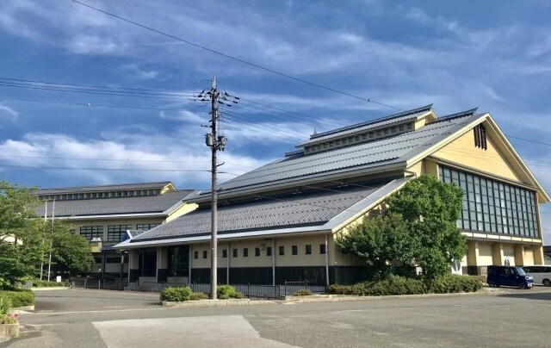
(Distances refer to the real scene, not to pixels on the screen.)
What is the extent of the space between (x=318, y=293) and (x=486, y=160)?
23.2m

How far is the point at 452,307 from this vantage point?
66.8 ft

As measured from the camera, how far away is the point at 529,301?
79.7 ft

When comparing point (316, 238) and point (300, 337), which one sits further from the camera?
point (316, 238)

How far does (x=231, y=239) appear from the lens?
118ft

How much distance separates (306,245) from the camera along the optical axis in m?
31.7

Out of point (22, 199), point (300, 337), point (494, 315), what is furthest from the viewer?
point (22, 199)

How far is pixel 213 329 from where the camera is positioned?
47.0 feet

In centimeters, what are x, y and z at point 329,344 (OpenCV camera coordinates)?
(116, 368, 1134)

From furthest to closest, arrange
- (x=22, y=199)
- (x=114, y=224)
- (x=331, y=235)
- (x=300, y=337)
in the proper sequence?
(x=114, y=224) → (x=331, y=235) → (x=22, y=199) → (x=300, y=337)

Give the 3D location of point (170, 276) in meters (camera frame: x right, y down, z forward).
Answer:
(-8.57, 8.36, 42.81)

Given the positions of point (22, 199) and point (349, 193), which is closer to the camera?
point (22, 199)

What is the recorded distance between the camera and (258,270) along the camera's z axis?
34469mm

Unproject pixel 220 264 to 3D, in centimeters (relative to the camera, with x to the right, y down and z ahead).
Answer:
(-394, 655, 3797)

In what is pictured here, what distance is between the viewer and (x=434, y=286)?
2973cm

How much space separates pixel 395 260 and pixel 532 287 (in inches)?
605

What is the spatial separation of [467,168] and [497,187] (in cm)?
610

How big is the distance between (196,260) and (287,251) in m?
10.1

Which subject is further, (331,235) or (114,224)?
(114,224)

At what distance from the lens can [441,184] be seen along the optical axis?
3312 cm

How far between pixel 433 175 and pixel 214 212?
17.5 meters

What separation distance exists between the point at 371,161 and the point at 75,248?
36.7 m

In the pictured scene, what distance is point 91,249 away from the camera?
65.9 meters
